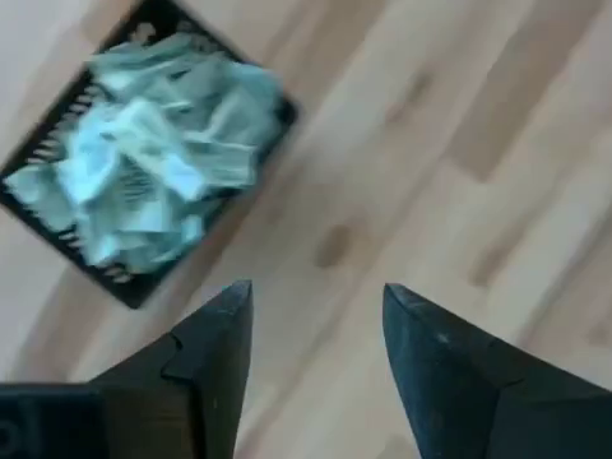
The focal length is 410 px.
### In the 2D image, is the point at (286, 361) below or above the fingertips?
below

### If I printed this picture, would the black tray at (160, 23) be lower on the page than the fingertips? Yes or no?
no

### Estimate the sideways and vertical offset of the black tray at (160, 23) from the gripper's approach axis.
left: 82mm, then up: 88mm

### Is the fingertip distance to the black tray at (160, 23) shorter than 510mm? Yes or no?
yes

